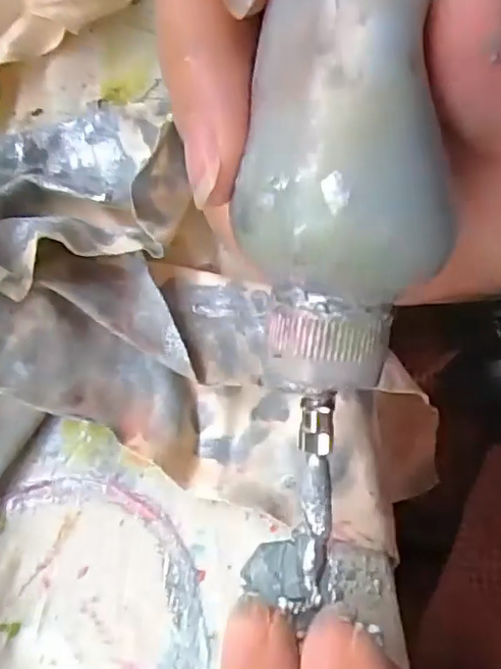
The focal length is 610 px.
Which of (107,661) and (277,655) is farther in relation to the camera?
(107,661)

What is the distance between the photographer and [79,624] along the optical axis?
13.0 cm

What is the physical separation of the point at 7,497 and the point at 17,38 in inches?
5.39

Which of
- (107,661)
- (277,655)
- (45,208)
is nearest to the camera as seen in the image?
(277,655)

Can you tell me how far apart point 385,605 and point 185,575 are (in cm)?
4.2

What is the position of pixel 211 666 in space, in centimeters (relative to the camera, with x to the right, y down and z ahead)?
(-0.8, 6.7, 12.8)

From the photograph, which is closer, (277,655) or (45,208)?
(277,655)

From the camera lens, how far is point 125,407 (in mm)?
140

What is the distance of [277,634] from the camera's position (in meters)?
0.097

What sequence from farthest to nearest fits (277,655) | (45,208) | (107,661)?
(45,208), (107,661), (277,655)

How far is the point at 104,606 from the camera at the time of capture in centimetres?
13.2

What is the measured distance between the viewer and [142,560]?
5.32 inches

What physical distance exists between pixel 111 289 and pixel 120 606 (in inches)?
2.80

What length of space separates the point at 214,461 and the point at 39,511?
0.136 feet

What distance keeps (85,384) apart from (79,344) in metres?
0.011

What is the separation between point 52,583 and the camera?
13.3 cm

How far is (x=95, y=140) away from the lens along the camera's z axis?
0.161 m

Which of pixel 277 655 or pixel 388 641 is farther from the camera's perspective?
pixel 388 641

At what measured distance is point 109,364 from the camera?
146mm

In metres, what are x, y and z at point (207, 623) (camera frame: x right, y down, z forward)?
(-0.009, 0.060, 0.131)

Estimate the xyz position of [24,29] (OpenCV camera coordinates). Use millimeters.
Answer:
(-70, -94, 180)

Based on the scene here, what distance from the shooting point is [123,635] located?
13.0 cm

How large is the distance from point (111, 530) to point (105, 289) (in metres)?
0.056
